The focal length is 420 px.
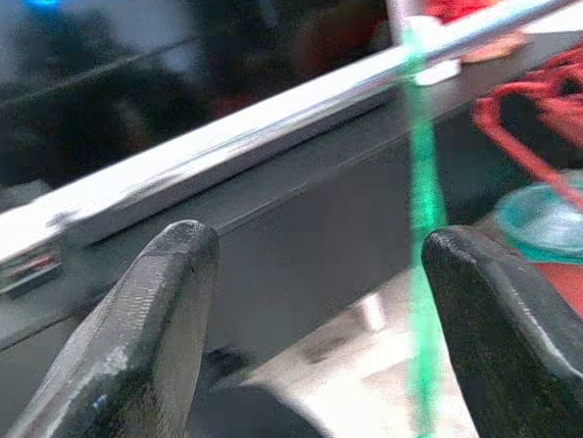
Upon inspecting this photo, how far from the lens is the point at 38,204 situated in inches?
9.80

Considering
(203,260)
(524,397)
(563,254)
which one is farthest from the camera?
(563,254)

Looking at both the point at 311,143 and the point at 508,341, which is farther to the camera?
the point at 311,143

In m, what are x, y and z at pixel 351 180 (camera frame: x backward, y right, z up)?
(-0.781, 0.114, 0.073)

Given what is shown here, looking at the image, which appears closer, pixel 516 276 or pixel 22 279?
pixel 516 276

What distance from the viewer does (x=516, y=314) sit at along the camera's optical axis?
0.063 meters

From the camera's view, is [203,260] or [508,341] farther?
[203,260]

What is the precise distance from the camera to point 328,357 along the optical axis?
1.063m

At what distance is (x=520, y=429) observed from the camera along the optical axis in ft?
0.209

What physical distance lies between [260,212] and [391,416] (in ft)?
1.772

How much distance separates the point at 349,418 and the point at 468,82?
2.628 feet

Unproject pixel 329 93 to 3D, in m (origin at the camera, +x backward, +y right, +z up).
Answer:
(-0.270, 0.025, 0.083)

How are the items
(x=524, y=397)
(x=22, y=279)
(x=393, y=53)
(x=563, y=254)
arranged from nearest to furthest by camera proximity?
1. (x=524, y=397)
2. (x=393, y=53)
3. (x=22, y=279)
4. (x=563, y=254)

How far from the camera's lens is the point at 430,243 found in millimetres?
96

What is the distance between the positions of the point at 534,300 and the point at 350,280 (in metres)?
0.814

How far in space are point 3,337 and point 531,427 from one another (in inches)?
28.22

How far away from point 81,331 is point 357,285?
843 millimetres

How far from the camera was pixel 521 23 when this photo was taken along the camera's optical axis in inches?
11.87

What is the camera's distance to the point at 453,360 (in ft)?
0.286

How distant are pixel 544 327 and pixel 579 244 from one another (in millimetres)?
999

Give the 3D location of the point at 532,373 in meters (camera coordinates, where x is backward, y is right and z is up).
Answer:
(-0.060, 0.035, -0.022)

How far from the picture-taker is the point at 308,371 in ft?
3.426

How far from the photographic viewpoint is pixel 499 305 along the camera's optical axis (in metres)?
0.066
